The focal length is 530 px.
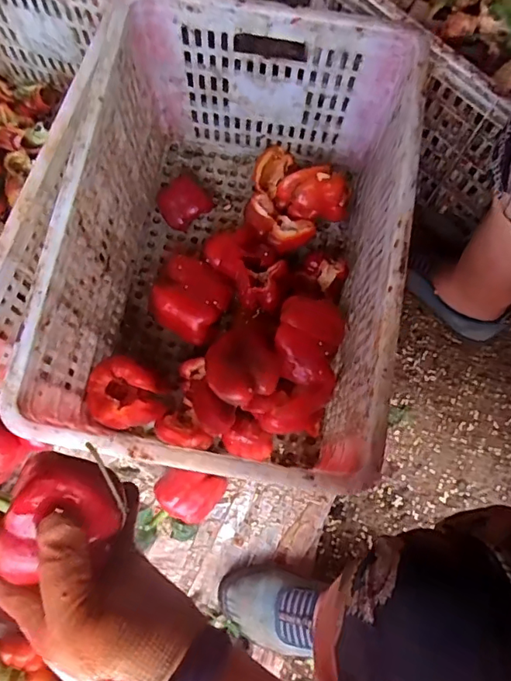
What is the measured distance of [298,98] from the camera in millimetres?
712

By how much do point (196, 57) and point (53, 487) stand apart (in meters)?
0.582

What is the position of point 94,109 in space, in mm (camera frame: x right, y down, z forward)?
(-171, -244, 554)

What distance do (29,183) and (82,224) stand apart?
0.066 meters

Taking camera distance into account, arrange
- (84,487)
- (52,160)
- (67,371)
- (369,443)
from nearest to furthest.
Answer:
(84,487) → (369,443) → (52,160) → (67,371)

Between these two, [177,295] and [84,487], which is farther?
[177,295]

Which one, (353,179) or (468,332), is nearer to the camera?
(468,332)

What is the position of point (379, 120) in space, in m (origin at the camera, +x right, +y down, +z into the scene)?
(0.170, -0.302, 0.730)

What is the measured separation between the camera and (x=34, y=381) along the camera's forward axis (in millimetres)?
518

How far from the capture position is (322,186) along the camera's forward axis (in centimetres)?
76.5

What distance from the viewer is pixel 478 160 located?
676 millimetres

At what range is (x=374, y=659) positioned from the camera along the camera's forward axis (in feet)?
0.943

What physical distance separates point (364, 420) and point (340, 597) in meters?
0.216

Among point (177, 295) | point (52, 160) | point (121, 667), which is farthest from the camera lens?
point (177, 295)

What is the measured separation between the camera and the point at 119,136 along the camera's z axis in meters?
0.637

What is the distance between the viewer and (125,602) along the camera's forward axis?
0.302 m

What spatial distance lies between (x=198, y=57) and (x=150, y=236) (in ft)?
0.863

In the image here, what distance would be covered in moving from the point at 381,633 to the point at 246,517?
1.521 ft

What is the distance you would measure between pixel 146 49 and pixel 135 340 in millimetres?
393

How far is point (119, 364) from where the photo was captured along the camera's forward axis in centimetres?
69.2

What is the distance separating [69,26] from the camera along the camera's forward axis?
72.5 cm

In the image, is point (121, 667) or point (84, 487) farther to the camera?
point (84, 487)

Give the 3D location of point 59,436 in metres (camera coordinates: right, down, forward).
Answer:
(-0.177, 0.086, 0.479)
